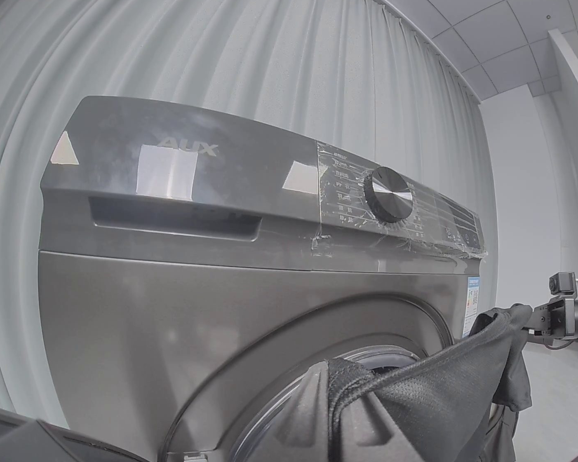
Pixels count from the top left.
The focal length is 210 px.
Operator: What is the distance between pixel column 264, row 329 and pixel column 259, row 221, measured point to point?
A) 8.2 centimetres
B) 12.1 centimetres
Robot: A) 8.2 centimetres
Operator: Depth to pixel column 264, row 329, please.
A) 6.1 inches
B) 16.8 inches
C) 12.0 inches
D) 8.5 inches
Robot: A) 6.1 inches
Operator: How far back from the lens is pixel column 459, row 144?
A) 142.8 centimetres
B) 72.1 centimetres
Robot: A) 142.8 centimetres
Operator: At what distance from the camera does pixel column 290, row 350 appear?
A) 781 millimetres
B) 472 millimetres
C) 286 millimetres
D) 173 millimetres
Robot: D) 173 millimetres
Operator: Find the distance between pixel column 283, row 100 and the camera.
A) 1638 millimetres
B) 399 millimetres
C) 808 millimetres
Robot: C) 808 millimetres
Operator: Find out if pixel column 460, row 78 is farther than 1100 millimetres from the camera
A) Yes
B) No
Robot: A) Yes
